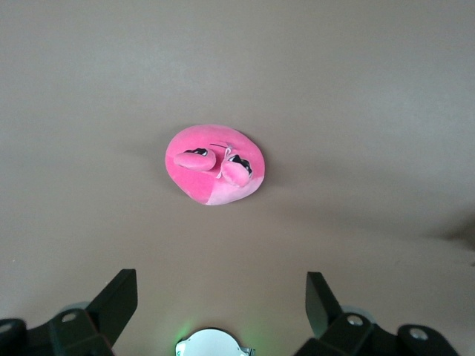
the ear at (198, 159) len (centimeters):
6.2
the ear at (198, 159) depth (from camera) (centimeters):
41.9
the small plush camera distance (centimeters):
43.1
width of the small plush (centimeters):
18.2
